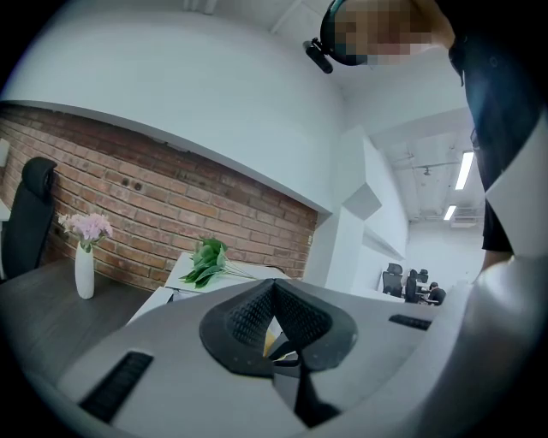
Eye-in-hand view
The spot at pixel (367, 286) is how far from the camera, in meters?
Approx. 1.664 m.
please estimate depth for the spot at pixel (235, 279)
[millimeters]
Approx. 347 mm.
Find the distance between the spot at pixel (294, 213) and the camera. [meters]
Approx. 0.827 m.
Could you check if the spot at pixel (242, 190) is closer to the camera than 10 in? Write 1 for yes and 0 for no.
0
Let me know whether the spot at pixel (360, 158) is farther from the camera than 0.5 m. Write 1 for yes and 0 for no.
1
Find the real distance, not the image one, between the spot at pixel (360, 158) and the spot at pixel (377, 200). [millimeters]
Approx. 338 mm.
